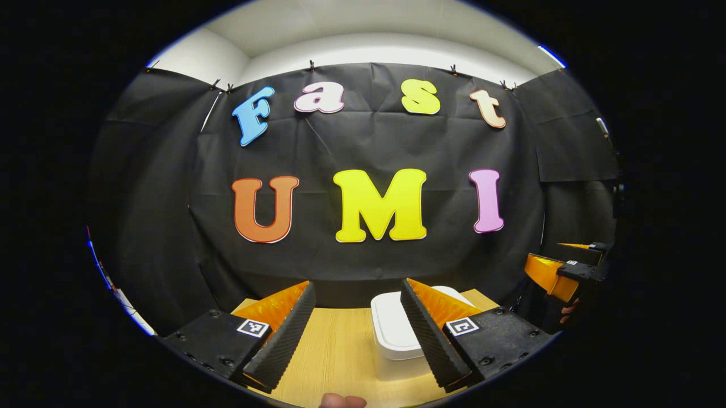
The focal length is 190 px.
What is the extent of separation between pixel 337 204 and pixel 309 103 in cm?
51.4

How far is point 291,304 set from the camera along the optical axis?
0.099m

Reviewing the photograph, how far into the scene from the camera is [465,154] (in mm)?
628

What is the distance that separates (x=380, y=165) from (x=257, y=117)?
622 millimetres

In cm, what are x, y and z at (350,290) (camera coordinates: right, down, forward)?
(-4.2, 35.8, 61.8)

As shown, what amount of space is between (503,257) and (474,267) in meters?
0.171

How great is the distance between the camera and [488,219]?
1.992 feet

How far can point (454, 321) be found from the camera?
0.065 m

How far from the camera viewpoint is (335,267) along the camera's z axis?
61.4cm

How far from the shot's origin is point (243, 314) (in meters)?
0.072

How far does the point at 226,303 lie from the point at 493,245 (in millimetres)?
1283

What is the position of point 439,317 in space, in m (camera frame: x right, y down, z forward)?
(0.044, 0.071, 0.078)

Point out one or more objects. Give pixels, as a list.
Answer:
- white bin (394, 334)
- wooden table (334, 351)

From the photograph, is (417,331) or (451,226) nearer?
(417,331)

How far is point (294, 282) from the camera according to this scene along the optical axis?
23.75 inches

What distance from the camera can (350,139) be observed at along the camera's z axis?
63.0 cm
